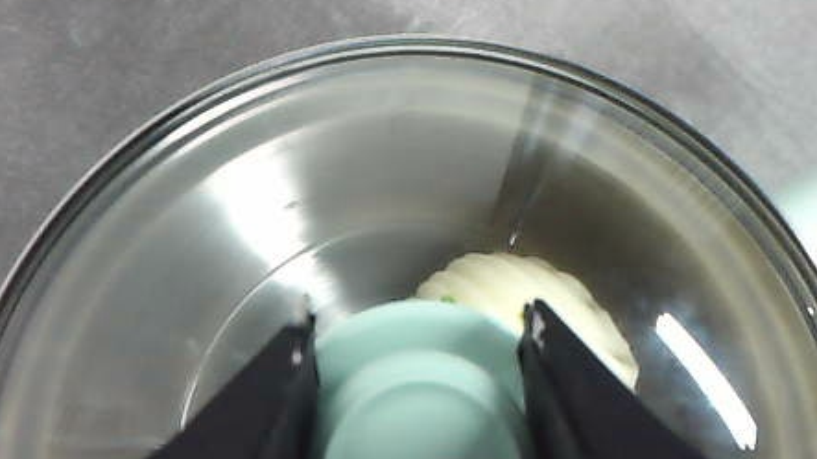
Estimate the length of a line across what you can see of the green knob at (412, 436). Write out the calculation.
Real size ≈ 2.6 cm
Opposite edges: (314, 436), (528, 436)
Size in pixels = 528 - 314 = 214 px
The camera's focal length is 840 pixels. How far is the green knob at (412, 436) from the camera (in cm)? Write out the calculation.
Depth = focal length · real size / size in pixels = 840 · 2.6 / 214 = 10.2 cm
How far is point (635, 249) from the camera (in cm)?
16.6
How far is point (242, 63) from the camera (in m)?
0.318
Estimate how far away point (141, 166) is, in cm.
15.8
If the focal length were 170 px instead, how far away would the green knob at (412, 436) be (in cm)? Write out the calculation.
Depth = focal length · real size / size in pixels = 170 · 2.6 / 214 = 2.1 cm
